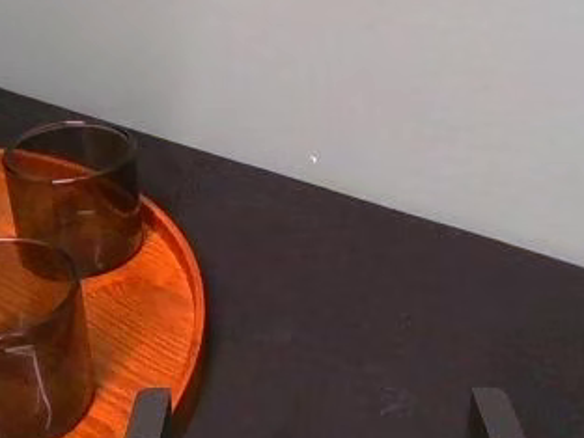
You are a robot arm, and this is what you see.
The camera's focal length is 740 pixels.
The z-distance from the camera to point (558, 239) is 42.9 centimeters.
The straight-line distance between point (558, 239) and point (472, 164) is 6.6 centimeters.
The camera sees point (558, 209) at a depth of 42.2 centimeters.
